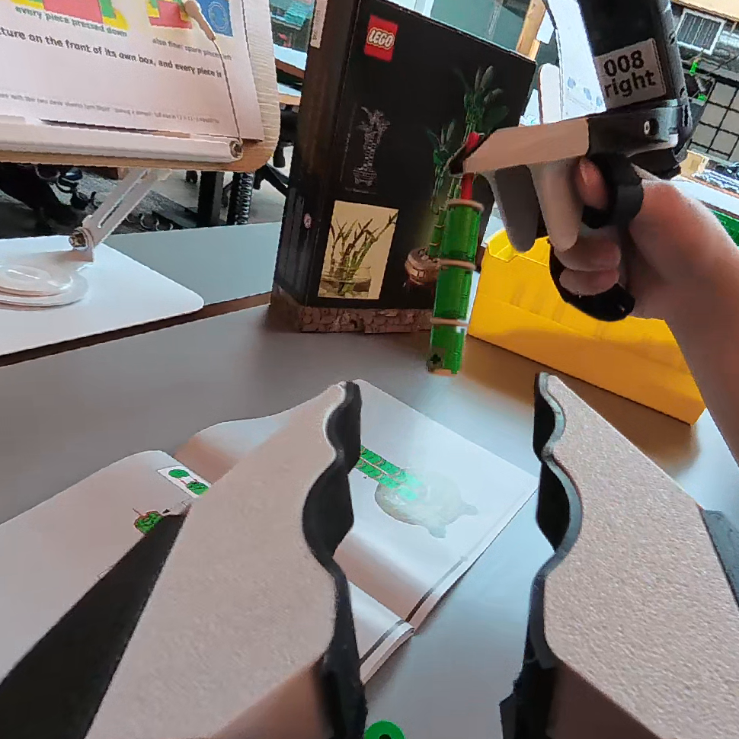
depth at the surface at (239, 578)	8.2 centimeters
the surface at (111, 327) distance to camera	49.1 centimeters
depth of the surface at (462, 50)	52.6 centimeters
camera depth of the surface at (57, 14)	40.1 centimeters
the surface at (292, 444)–the surface at (111, 327) distance	42.0 centimeters
the surface at (292, 444) or the surface at (404, 225) in front	the surface at (292, 444)
